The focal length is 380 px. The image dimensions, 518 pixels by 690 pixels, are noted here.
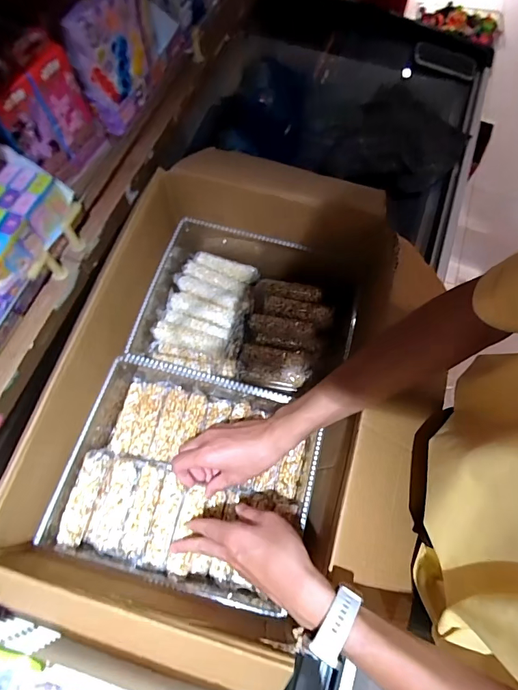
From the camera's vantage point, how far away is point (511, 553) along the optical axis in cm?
29.5

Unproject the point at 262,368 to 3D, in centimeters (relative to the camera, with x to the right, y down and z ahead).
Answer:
(0.6, 4.1, 65.3)

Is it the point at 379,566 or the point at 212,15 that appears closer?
the point at 379,566

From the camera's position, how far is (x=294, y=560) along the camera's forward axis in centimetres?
33.8

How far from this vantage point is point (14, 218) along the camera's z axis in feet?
1.442

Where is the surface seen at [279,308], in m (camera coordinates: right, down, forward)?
(0.036, -0.060, 0.641)

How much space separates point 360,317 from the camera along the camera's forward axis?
62.5 cm

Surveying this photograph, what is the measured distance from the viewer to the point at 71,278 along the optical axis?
0.485 m

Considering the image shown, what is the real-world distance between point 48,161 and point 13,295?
0.621ft

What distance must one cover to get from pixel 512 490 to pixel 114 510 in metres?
0.420

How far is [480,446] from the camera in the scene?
1.007 ft

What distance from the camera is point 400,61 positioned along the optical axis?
3.794 ft

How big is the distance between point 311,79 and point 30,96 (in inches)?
45.95

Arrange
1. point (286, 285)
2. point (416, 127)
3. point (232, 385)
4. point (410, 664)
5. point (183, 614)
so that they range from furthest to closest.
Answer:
point (416, 127)
point (286, 285)
point (232, 385)
point (183, 614)
point (410, 664)

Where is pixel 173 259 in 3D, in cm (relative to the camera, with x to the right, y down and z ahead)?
(-14.2, -14.2, 65.7)

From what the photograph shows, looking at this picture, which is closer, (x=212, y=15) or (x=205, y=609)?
(x=205, y=609)

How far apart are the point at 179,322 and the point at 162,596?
0.364 metres

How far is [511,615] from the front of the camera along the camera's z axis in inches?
10.48

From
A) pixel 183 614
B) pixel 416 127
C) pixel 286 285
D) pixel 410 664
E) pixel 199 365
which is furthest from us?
pixel 416 127

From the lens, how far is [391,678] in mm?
283

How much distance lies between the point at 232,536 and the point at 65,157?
508 mm

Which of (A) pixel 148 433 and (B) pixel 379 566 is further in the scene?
(A) pixel 148 433

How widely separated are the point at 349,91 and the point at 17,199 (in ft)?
3.855
